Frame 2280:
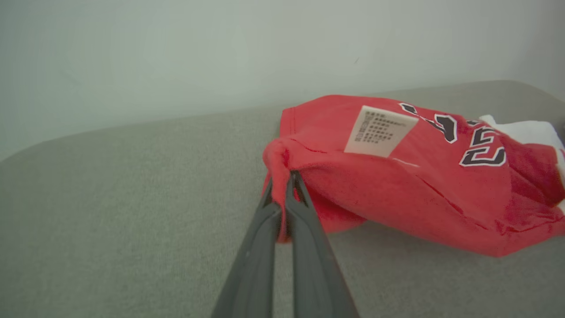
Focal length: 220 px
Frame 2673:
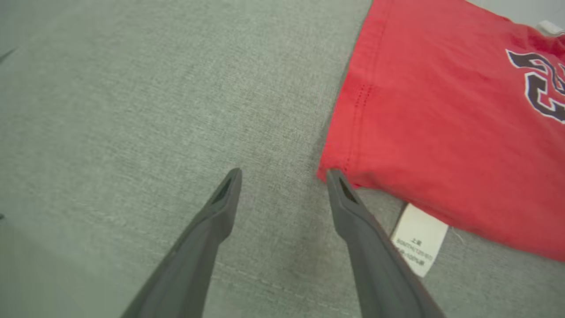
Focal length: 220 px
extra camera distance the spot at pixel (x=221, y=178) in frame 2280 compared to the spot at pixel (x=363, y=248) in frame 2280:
2.0 inches
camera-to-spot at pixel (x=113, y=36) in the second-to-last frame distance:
13.4 inches
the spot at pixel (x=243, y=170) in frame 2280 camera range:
9.3 inches
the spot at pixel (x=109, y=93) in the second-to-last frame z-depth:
15.8 inches
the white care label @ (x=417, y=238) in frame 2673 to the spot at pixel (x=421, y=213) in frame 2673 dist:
0.5 inches
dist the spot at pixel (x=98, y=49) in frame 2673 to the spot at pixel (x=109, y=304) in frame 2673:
5.9 inches
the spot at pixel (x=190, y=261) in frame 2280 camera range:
6.7 inches
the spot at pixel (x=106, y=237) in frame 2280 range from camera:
7.3 inches
